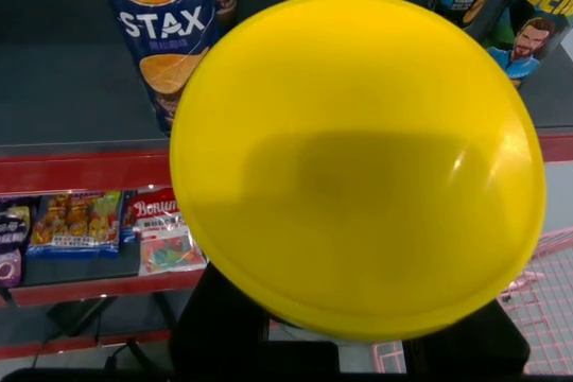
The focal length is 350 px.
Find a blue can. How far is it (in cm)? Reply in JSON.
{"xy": [169, 27], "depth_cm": 22.2}
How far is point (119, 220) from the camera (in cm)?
70.3
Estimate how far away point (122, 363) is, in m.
1.015
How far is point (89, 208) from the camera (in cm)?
70.0
